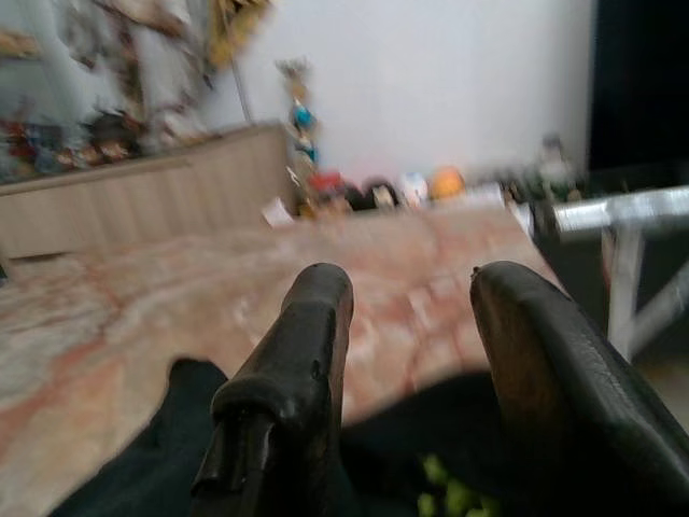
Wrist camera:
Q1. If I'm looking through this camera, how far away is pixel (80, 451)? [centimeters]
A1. 33.4 centimeters

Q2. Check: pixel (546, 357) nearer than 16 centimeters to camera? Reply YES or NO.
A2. YES

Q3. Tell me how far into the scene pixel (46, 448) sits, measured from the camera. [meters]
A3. 0.344 meters

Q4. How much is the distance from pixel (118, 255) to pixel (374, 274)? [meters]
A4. 0.545 meters

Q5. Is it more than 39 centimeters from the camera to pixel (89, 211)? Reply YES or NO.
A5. YES

